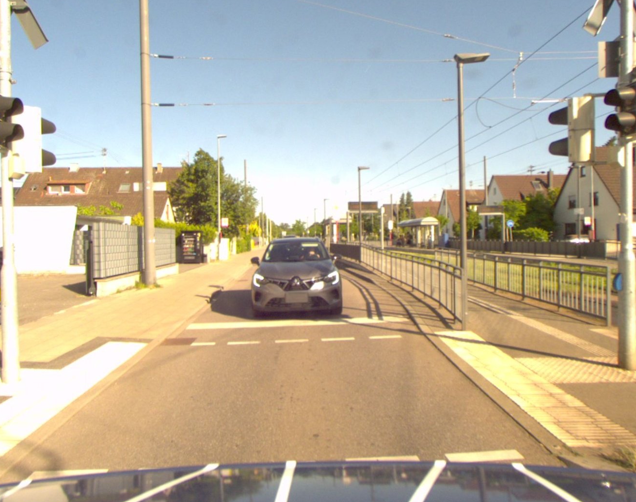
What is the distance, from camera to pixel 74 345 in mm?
6758

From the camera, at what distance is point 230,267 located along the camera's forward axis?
24930 millimetres

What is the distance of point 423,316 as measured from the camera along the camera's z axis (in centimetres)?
897

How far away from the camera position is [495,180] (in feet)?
205

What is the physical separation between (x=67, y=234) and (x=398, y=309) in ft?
47.8

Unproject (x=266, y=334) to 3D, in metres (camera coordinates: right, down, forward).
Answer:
(-0.97, 1.48, 7.88)

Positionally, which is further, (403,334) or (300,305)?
(300,305)

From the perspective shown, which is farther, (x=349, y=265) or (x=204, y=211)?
(x=204, y=211)

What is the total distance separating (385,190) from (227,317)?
1772 inches

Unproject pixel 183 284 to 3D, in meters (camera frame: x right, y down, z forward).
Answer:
(-4.76, 1.16, 15.11)

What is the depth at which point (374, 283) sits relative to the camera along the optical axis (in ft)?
48.0

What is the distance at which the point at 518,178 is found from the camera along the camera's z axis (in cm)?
6186

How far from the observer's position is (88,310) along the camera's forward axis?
966 cm

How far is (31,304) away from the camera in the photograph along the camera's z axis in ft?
34.6

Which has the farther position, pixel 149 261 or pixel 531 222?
pixel 531 222

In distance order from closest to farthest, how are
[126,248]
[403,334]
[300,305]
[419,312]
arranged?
1. [403,334]
2. [300,305]
3. [419,312]
4. [126,248]

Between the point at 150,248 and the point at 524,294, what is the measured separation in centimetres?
1051

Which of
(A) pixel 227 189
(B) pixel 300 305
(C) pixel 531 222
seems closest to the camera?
(B) pixel 300 305

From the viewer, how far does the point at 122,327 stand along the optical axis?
27.0ft

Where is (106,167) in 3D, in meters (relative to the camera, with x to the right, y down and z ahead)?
(-26.22, -10.27, 52.36)

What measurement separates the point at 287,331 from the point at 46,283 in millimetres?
11705

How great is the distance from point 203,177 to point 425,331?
119 feet

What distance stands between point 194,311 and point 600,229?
143 ft
